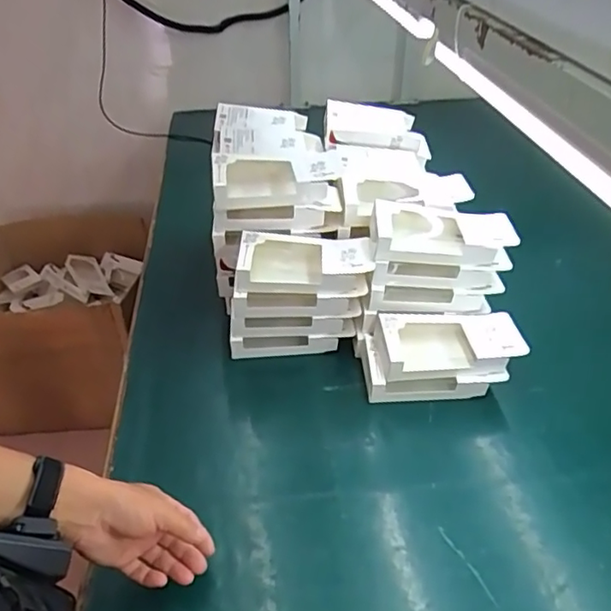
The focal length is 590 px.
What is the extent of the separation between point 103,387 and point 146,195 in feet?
2.009

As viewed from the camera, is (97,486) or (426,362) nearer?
(97,486)

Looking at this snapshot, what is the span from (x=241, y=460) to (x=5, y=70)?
1.579 meters

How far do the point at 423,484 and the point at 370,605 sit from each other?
6.63 inches

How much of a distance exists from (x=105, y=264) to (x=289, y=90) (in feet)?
2.632

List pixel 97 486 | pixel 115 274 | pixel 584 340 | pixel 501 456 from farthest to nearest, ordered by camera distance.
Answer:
pixel 115 274, pixel 584 340, pixel 501 456, pixel 97 486

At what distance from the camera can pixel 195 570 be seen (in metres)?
0.577

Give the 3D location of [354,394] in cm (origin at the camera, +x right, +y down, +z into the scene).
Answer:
(7.2, 13.2, 85.4)

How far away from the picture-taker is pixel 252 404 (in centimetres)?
86.4

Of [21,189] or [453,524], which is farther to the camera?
[21,189]

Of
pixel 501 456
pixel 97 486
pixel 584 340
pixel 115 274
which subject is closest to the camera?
pixel 97 486

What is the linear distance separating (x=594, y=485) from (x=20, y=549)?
0.628 meters

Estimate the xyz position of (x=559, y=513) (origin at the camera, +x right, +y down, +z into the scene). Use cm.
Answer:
(29.3, 24.0, 66.9)

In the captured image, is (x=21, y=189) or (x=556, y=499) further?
(x=21, y=189)

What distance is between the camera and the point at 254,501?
68.4 centimetres

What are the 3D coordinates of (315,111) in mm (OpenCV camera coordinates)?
(26, -524, 1619)

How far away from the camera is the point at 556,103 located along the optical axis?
437mm

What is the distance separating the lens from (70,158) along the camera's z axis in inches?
73.20

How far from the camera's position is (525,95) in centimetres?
47.8

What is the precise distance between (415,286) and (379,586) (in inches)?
15.84

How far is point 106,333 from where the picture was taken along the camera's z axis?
1.598 m

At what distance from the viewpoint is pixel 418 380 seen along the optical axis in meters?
0.798

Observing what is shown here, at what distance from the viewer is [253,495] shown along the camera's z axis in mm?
692
